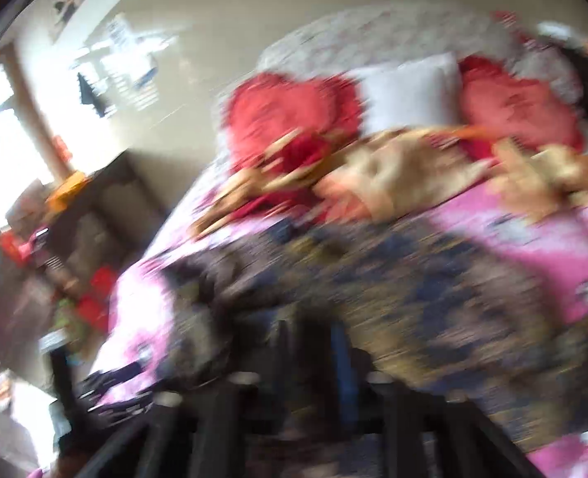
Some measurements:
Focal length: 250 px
**Which is the far one, the garment located at column 428, row 293 or pixel column 457, row 116?**
Between the garment located at column 428, row 293 and pixel column 457, row 116, the greater distance from the camera belongs to pixel column 457, row 116.

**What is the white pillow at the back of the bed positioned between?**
The white pillow is between two red cushions.

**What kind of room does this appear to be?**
A bedroom

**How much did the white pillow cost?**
Can't tell from the photo

**Give the 3D distance separating pixel column 157, row 212 and the garment located at column 428, row 293. I need it in inches.**
Straight-line distance, pixel column 157, row 212 to the garment located at column 428, row 293: 73.8 inches.

**Range to pixel column 157, row 212? I need it in inches.**
In this image, the depth of pixel column 157, row 212 is roughly 65.5 inches.

**Tell me how far into the scene pixel column 203, row 79 sits, measured from the camera. I need it in inches.**
Pixel column 203, row 79 lies at roughly 39.4 inches from the camera.

